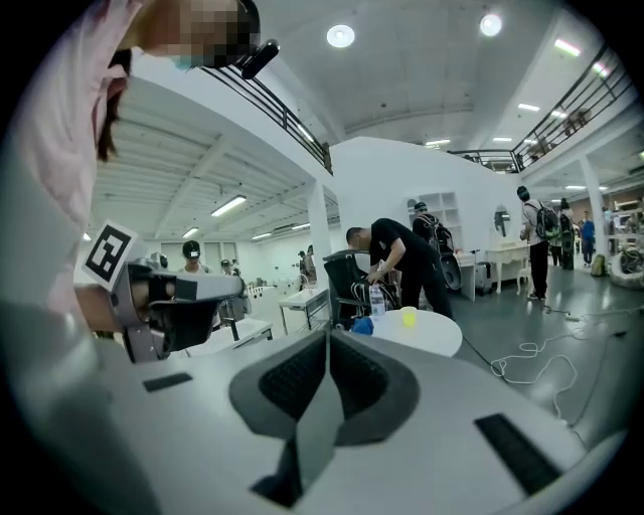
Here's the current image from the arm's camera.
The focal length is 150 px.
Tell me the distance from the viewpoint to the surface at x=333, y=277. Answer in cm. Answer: 137.7 cm
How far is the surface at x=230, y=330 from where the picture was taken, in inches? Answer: 43.8 in
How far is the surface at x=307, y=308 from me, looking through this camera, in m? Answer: 1.798 m
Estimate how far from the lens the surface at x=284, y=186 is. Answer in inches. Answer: 116.5 in
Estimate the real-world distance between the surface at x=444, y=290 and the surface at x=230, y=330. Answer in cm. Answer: 188.4 cm
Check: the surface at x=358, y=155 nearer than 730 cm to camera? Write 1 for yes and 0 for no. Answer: 1
